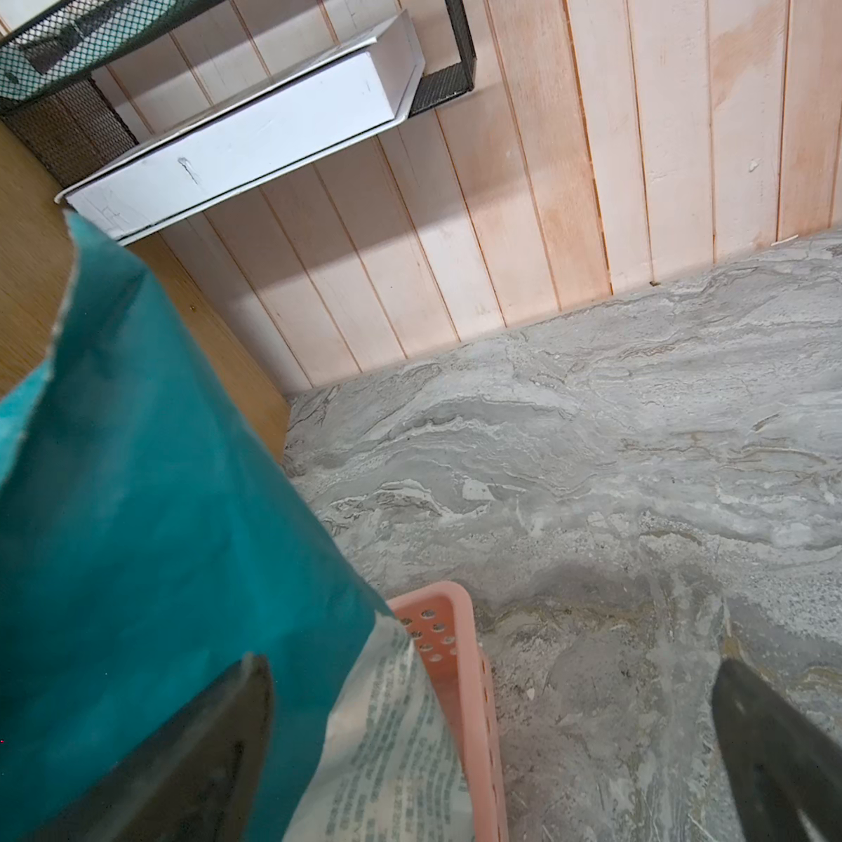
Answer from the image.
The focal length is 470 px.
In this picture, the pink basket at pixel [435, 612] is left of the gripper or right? left
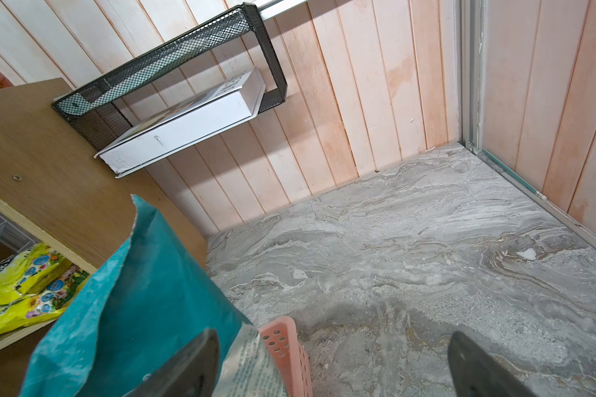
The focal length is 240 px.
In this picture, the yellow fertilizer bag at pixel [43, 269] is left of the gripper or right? left
